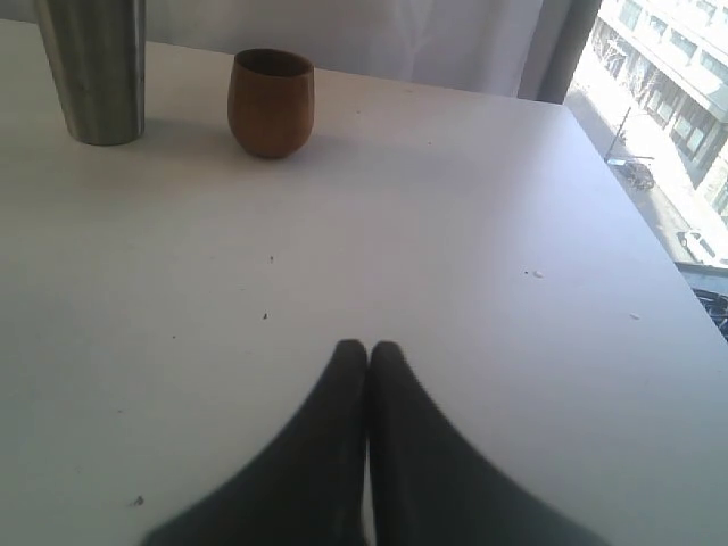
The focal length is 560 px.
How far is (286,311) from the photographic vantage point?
1.138ft

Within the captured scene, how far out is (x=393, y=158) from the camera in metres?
0.536

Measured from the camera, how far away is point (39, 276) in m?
0.341

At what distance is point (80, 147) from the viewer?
0.469 m

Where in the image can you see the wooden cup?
(270, 102)

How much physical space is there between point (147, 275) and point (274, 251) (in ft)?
0.277

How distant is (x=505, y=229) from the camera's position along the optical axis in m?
0.463

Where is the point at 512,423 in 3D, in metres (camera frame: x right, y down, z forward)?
(0.081, 0.094, 0.303)

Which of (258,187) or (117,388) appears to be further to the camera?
(258,187)

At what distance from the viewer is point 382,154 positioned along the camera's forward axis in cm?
54.2

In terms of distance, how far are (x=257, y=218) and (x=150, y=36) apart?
45.2 cm

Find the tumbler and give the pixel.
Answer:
[98, 68]

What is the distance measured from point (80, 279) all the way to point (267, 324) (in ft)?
0.390

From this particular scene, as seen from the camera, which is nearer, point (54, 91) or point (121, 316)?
point (121, 316)

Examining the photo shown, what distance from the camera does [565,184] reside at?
54.2 centimetres

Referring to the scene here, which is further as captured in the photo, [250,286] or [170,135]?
[170,135]

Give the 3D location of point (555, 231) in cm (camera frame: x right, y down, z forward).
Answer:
(16.2, -1.5, 47.1)

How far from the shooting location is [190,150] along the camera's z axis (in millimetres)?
491

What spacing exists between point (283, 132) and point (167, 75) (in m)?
0.221
